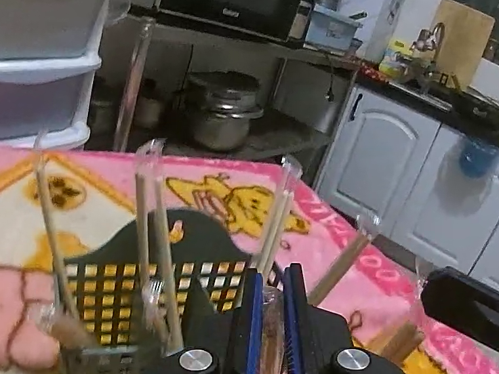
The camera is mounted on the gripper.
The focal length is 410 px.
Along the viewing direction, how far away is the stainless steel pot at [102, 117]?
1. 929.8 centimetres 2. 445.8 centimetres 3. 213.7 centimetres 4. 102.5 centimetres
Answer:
4
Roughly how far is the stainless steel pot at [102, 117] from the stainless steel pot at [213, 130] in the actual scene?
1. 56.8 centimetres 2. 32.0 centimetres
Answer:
2
